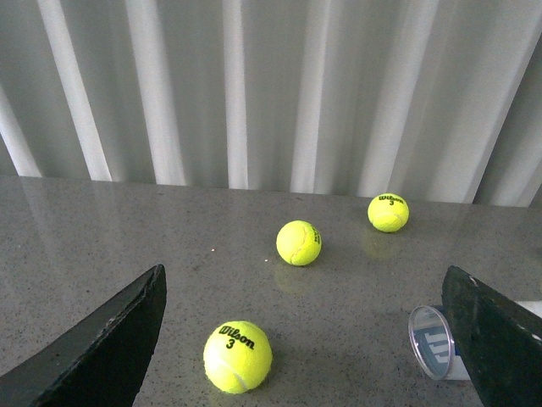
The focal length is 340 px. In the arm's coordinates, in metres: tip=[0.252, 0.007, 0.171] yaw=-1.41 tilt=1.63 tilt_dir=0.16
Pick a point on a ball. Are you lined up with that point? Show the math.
Ball: at (238, 355)
Where the gripper would land if lowered vertically: below the picture
Error right in the picture ≈ -0.032 m
Error up in the picture ≈ 0.139 m
Picture right, in the arm's axes = (cos(yaw), sin(yaw)) = (cos(-1.41), sin(-1.41)) = (0.160, -0.987)
Picture up, in the arm's axes = (-sin(yaw), cos(yaw)) = (0.987, 0.160)
Move = error right × picture right + error up × picture up = -0.032 × (0.160, -0.987) + 0.139 × (0.987, 0.160) = (0.132, 0.054) m
Target = tip + move = (0.252, 0.007) + (0.132, 0.054) = (0.384, 0.061) m
Distance to move = √(0.132² + 0.054²) = 0.143 m
Lined up (within 0.02 m)? 0.143 ≥ 0.02, so no
